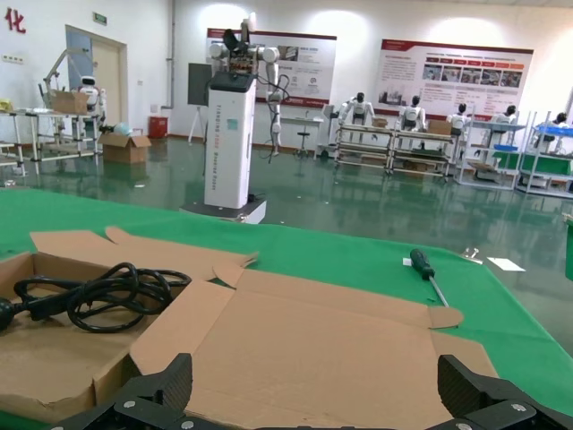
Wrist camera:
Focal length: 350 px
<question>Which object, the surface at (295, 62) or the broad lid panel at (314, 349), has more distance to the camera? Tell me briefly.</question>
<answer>The surface at (295, 62) is farther.</answer>
